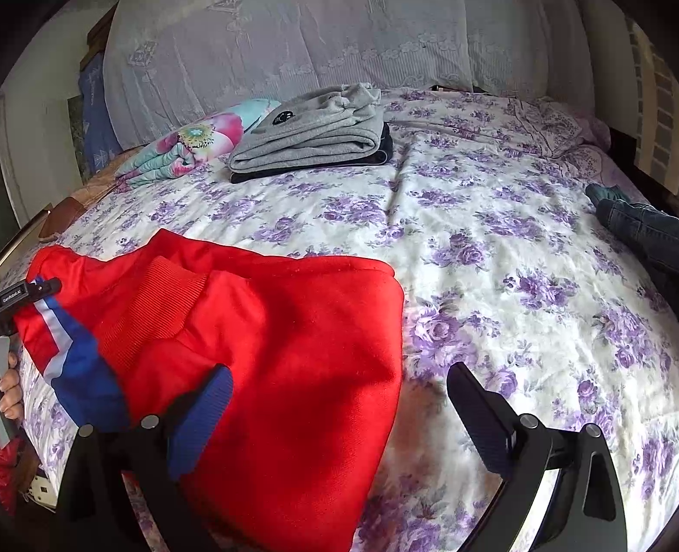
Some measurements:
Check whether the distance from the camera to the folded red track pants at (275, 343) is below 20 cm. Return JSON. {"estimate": true}
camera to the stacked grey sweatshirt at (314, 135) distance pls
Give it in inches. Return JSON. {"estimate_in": 14.1}
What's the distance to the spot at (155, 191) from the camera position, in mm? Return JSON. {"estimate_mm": 450}
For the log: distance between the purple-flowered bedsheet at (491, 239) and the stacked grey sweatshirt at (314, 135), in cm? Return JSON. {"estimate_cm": 29.0}
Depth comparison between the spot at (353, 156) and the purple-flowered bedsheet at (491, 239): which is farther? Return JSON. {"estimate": "spot at (353, 156)"}
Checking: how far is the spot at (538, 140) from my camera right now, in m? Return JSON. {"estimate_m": 0.448}
